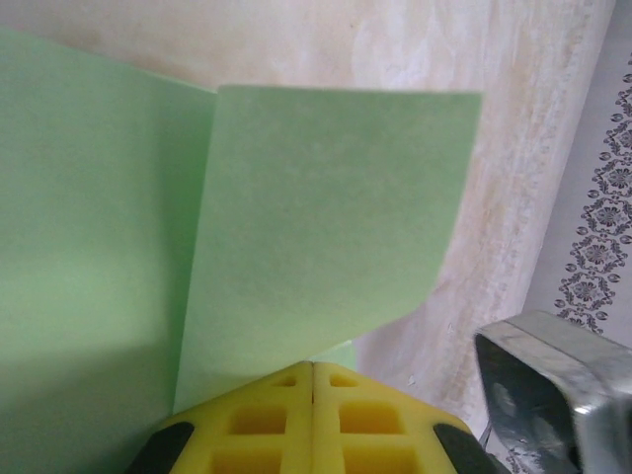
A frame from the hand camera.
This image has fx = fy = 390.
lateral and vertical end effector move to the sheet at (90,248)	28 mm to the left and 49 mm up.
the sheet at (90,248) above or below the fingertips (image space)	Above.
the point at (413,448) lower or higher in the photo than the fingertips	Lower.
